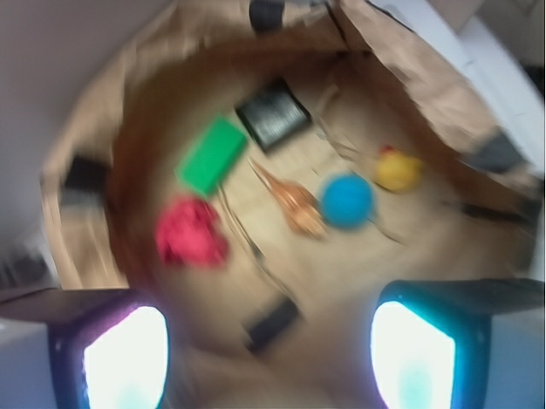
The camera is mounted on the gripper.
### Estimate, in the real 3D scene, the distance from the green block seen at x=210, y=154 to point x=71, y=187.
Just about 0.108 m.

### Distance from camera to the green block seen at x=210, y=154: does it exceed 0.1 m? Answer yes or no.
yes

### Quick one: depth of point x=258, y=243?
Looks like 0.236 m.

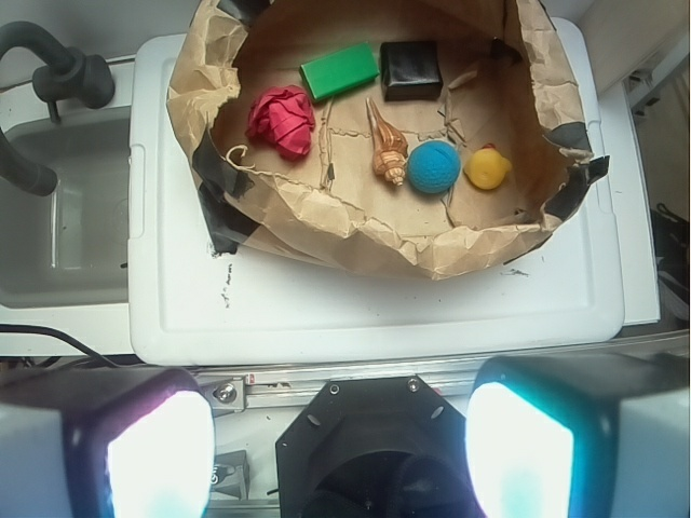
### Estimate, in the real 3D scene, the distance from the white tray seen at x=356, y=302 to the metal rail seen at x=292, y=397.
Just about 0.091 m.

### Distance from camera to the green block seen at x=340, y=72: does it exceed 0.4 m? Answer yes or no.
no

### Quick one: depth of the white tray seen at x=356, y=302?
Looks like 0.285 m.

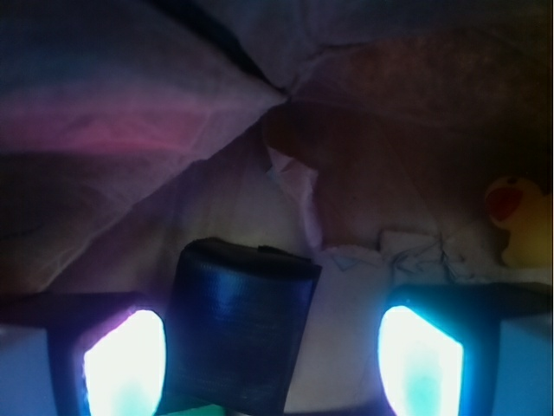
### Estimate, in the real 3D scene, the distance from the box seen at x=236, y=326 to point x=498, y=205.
Just about 0.088 m.

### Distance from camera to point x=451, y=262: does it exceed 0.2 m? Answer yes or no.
no

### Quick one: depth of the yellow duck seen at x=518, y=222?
Looks like 0.079 m.

